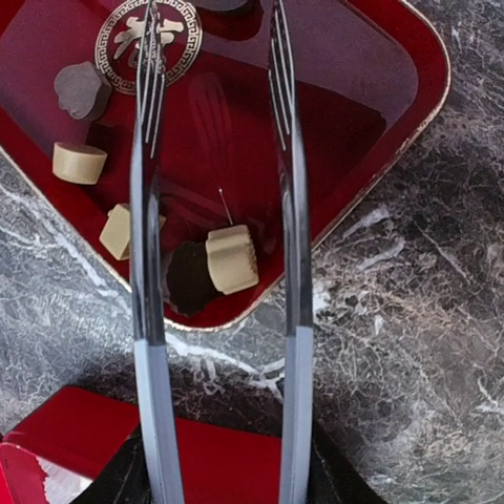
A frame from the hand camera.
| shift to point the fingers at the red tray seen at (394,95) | right: 7.0 centimeters; up: 9.1 centimeters |
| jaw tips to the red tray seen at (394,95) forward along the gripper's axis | 8.5 centimeters |
